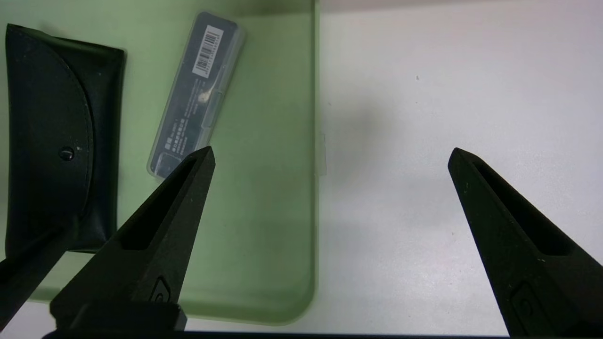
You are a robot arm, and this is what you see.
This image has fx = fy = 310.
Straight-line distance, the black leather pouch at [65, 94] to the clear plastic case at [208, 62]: 10.5 centimetres.
